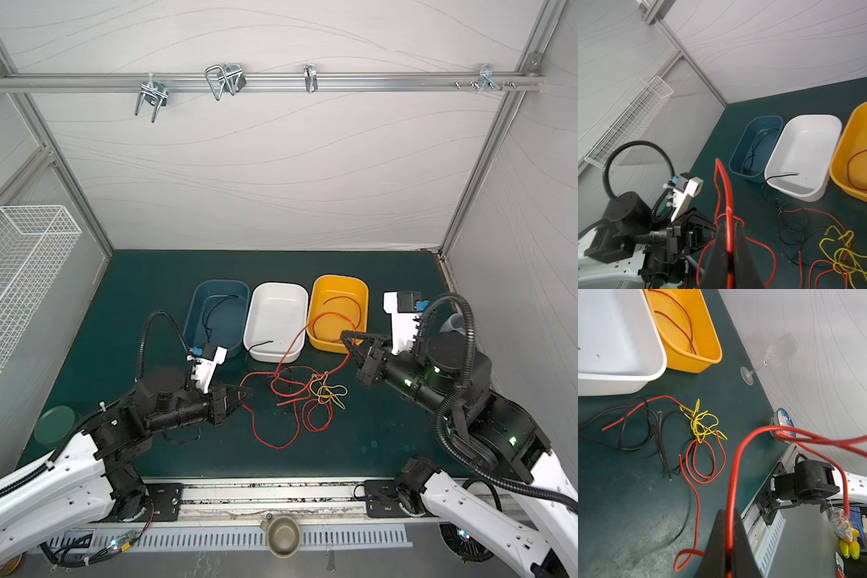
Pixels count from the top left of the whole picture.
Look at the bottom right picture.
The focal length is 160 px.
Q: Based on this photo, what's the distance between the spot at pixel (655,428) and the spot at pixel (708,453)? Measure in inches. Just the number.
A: 4.5
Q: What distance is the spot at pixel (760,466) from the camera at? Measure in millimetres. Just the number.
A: 452
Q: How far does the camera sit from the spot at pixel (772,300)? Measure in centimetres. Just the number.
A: 58.9
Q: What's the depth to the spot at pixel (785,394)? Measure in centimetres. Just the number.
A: 65.4
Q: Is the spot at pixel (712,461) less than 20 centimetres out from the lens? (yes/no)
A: no
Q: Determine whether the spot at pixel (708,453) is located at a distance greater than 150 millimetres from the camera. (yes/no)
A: yes
